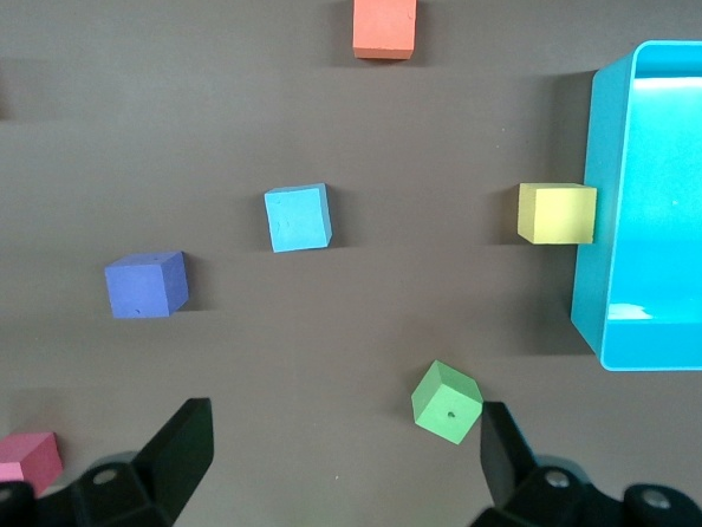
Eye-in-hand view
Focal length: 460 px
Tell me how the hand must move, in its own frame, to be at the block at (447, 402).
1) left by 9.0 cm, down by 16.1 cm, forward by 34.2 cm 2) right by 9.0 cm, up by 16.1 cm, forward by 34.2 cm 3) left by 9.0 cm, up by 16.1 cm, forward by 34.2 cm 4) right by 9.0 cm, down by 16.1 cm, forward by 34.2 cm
4
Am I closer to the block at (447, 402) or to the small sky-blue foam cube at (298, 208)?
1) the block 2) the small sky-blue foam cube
2
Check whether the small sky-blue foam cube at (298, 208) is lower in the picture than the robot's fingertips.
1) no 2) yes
1
